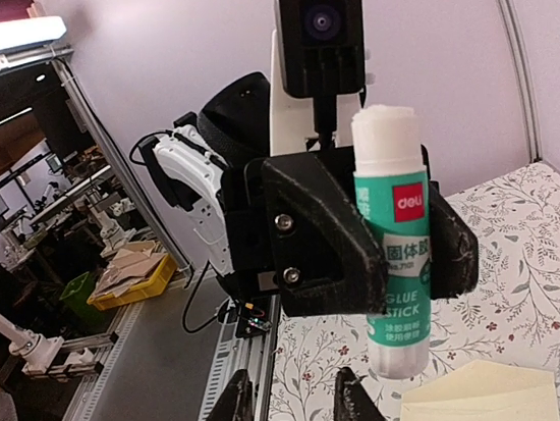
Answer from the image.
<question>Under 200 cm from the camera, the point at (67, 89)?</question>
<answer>yep</answer>
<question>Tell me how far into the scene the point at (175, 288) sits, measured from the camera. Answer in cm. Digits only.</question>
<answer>97.8</answer>
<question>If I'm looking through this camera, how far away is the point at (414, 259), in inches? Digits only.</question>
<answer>3.2</answer>
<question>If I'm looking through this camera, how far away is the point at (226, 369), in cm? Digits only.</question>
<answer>62.8</answer>
